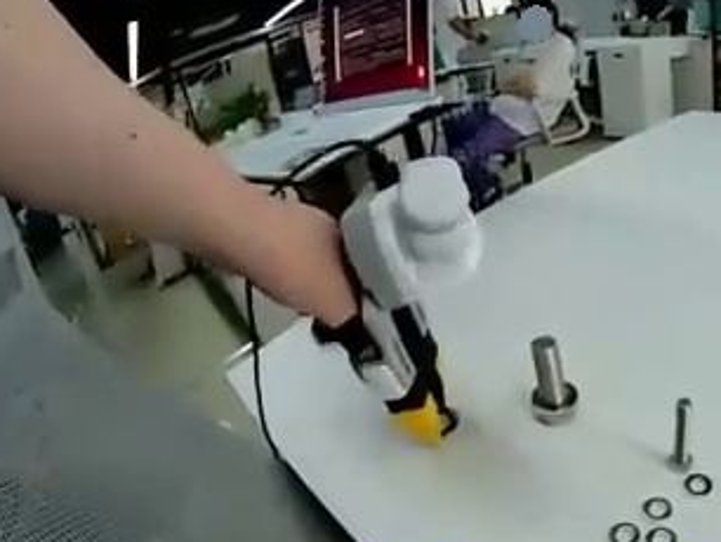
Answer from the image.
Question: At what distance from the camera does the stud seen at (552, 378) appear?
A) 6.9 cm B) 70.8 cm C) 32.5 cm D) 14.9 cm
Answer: C)

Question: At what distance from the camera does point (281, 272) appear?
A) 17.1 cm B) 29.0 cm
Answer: B)

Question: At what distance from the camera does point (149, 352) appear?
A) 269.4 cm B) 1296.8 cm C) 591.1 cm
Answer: A)

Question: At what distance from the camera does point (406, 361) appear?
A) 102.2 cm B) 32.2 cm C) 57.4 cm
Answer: B)

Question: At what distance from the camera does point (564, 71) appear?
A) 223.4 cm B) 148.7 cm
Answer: A)

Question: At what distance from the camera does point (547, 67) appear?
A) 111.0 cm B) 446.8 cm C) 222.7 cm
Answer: C)

